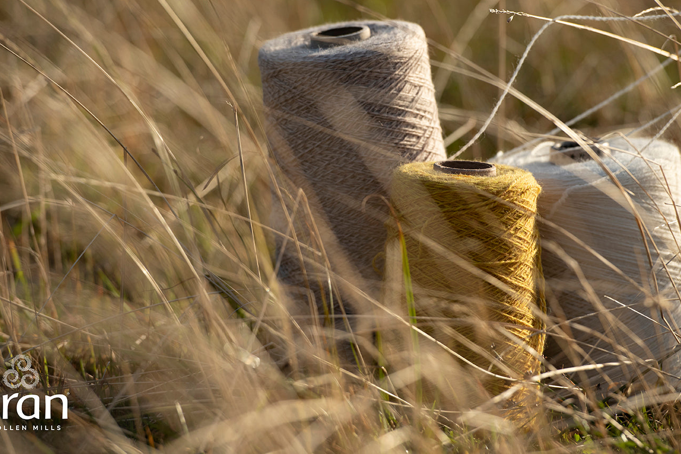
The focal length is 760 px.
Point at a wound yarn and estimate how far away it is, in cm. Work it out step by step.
Location: (343, 145)
Edges: (320, 311), (365, 20)
Apparent span = √((365 − 320)² + (311 − 20)²) = 294 px
Real span ≈ 22.6 cm
Depth = focal length × real span ÷ apparent span = 760 × 22.6 ÷ 294 = 58.4 cm
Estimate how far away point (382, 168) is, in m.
0.583
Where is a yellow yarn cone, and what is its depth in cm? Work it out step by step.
Location: (468, 284)
Edges: (451, 161), (484, 409)
Apparent span = √((484 − 451)² + (409 − 161)²) = 250 px
Real span ≈ 16.6 cm
Depth = focal length × real span ÷ apparent span = 760 × 16.6 ÷ 250 = 50.5 cm
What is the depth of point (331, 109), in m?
0.572
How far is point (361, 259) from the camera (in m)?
0.606
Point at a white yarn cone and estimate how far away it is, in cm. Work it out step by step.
Location: (616, 259)
Edges: (599, 148), (637, 379)
Apparent span = √((637 − 599)² + (379 − 148)²) = 234 px
Real span ≈ 16.6 cm
Depth = focal length × real span ÷ apparent span = 760 × 16.6 ÷ 234 = 53.9 cm
